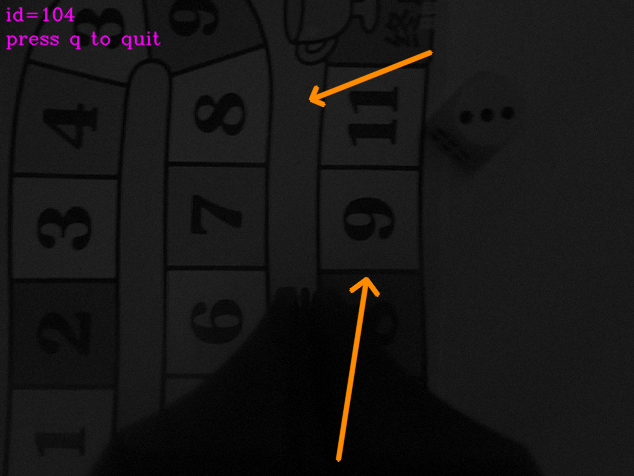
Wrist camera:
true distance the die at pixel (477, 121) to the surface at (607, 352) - 4.5 in
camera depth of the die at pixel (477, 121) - 7.3 in
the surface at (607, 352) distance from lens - 8.3 in
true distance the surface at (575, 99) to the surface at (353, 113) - 3.8 in
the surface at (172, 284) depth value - 8.4 in
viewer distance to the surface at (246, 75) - 8.5 in
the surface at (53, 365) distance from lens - 8.4 in
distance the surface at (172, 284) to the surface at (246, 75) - 3.8 in
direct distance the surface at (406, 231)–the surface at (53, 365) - 6.5 in
